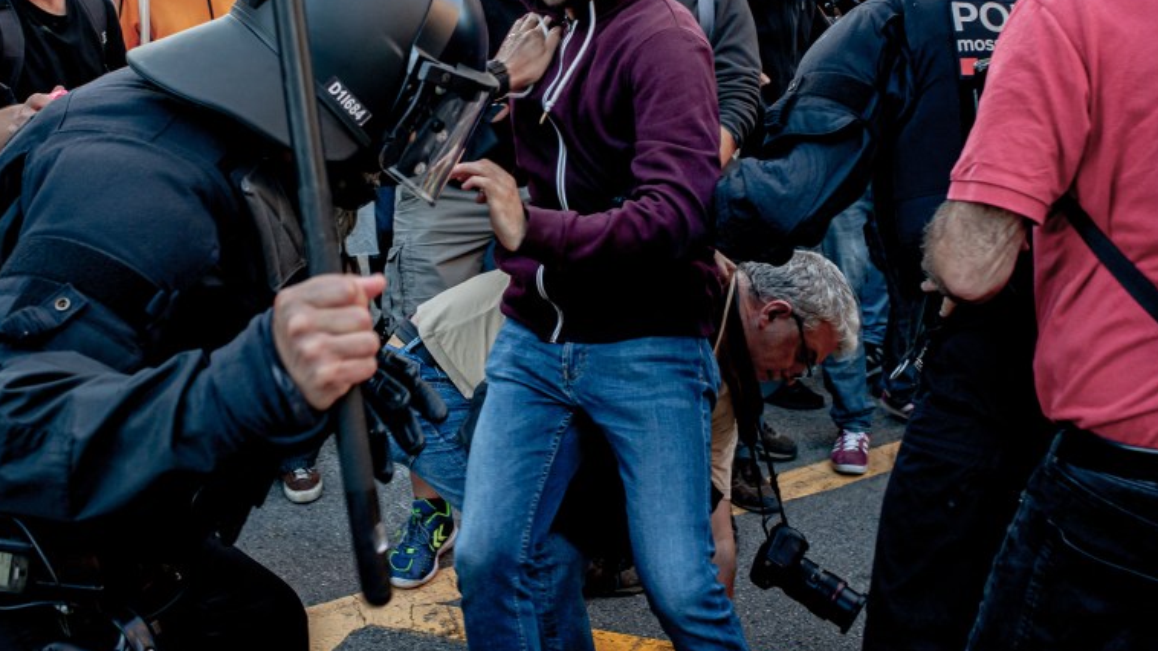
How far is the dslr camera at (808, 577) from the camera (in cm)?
278.1
